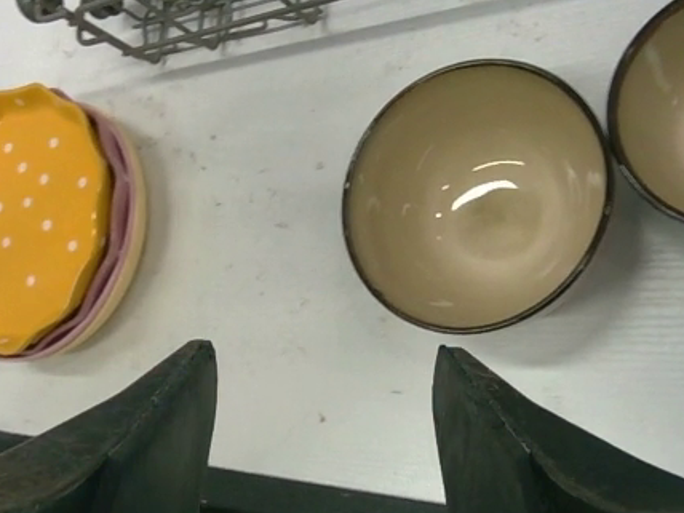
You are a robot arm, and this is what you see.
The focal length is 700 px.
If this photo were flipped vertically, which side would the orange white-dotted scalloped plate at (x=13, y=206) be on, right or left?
left

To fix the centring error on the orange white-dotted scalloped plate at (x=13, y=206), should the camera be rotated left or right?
left

